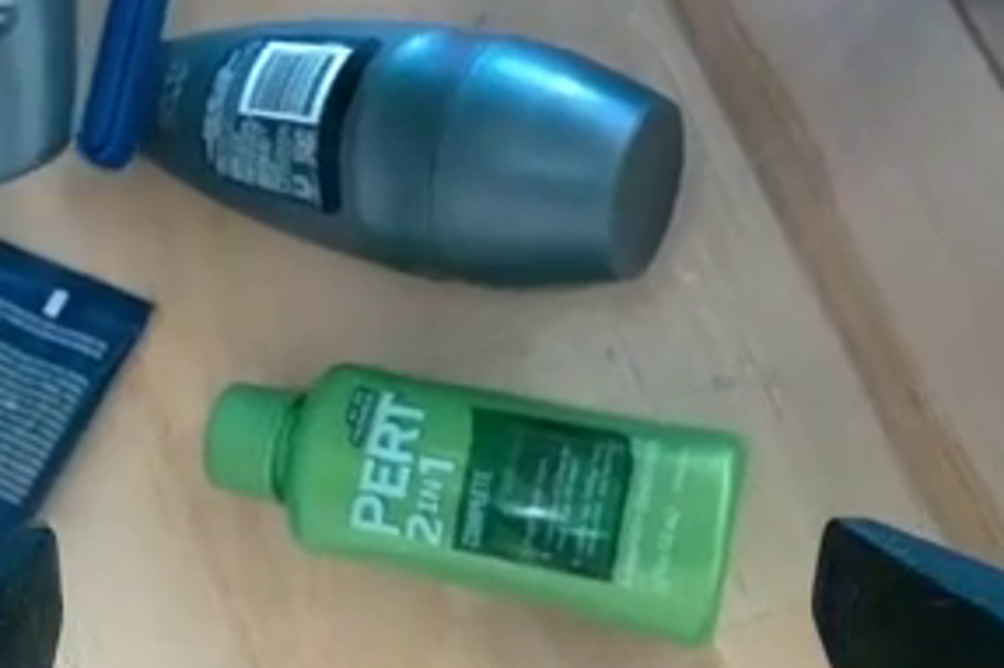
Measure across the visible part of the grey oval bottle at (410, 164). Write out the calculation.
True size ≈ 4.3 cm
Endpoints: (395, 267), (432, 25)
Apparent size = √((432 - 395)² + (267 - 25)²) = 245 px
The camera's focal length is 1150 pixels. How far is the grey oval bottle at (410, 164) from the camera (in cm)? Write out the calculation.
Depth = focal length · true size / apparent size = 1150 · 4.3 / 245 = 20.2 cm
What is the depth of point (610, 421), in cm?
19.9
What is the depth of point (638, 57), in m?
0.22
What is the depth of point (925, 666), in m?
0.09
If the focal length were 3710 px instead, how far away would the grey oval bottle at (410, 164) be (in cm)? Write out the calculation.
Depth = focal length · true size / apparent size = 3710 · 4.3 / 245 = 65.1 cm
